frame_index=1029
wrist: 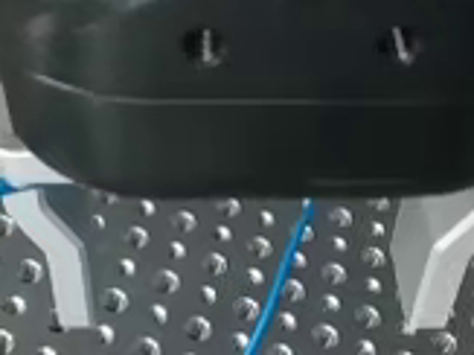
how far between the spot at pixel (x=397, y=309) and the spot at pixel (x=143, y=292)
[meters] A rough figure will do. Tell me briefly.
Roughly 0.09m in a straight line.
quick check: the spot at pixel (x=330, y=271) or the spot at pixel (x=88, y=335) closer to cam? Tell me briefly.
That's the spot at pixel (x=88, y=335).
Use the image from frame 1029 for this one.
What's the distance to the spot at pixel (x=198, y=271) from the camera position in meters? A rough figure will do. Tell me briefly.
Approximately 0.29m.
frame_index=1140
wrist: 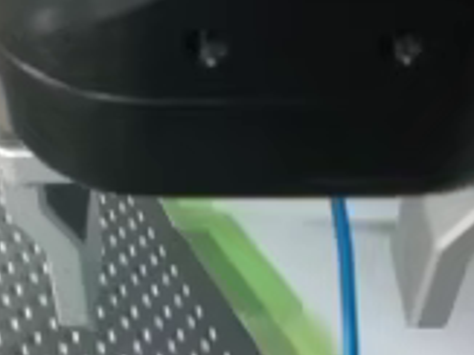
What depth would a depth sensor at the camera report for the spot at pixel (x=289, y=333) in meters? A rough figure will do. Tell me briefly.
0.50m from the camera.
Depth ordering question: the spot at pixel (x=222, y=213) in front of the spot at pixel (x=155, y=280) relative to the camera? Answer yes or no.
no
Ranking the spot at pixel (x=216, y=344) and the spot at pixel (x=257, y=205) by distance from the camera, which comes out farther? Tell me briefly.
It's the spot at pixel (x=257, y=205).
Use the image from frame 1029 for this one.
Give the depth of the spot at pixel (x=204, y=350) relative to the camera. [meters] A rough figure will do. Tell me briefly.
It's roughly 0.27m from the lens.
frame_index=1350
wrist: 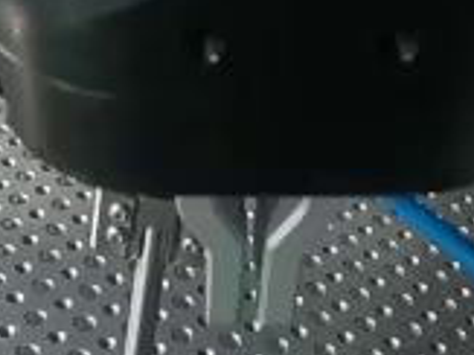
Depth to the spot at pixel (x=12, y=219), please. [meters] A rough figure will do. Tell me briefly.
Roughly 0.40m from the viewpoint.
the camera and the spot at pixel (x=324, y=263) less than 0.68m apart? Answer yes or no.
yes
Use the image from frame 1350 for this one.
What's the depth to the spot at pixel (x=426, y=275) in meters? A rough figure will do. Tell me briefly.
Somewhere near 0.42m.
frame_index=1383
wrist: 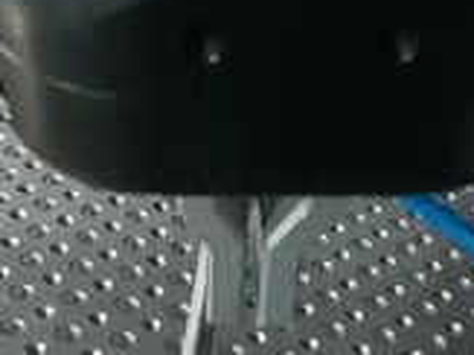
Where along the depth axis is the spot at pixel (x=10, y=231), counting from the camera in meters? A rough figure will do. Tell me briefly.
The depth is 0.36m.
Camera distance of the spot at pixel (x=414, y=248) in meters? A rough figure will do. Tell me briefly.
The spot at pixel (x=414, y=248) sits about 0.40m away.
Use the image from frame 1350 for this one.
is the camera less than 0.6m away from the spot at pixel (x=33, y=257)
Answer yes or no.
yes
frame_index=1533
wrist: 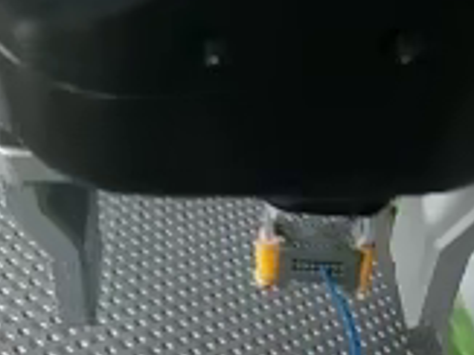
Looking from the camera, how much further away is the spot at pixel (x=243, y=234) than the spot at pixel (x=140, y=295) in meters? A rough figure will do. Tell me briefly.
0.14m farther.
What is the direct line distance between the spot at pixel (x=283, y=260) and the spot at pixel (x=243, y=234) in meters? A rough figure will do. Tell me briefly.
About 0.32m apart.
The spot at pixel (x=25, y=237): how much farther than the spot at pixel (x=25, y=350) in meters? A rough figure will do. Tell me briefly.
It's 0.12m farther away.
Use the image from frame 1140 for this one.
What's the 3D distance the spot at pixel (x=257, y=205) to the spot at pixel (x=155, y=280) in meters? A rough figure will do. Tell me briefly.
Straight line: 0.15m.
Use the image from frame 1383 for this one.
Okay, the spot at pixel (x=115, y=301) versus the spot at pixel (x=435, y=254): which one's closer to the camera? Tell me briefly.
The closer one is the spot at pixel (x=115, y=301).
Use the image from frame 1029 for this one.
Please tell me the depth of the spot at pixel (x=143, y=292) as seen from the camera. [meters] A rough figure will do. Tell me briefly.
The camera is 0.28m from the spot at pixel (x=143, y=292).
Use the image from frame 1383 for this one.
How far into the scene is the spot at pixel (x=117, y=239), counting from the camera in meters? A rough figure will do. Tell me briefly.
The depth is 0.36m.
